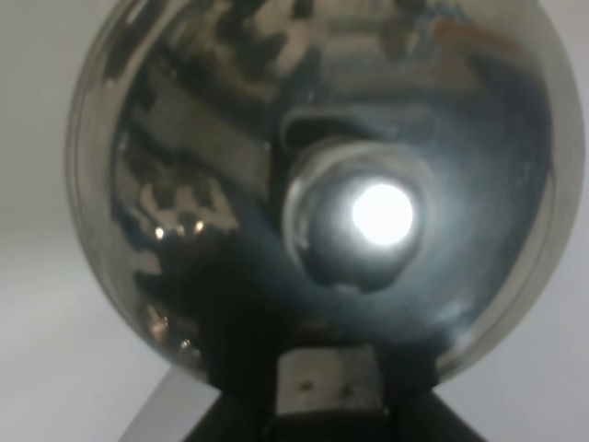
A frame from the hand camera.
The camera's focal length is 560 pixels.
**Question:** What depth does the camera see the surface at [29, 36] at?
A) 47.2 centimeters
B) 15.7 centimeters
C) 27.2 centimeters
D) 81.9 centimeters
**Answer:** B) 15.7 centimeters

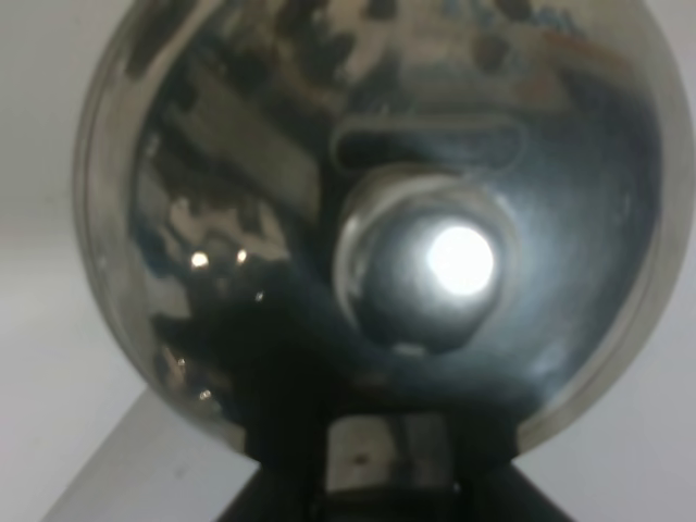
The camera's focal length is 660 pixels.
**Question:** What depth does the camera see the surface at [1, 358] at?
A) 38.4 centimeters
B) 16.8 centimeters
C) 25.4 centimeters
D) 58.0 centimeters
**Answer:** C) 25.4 centimeters

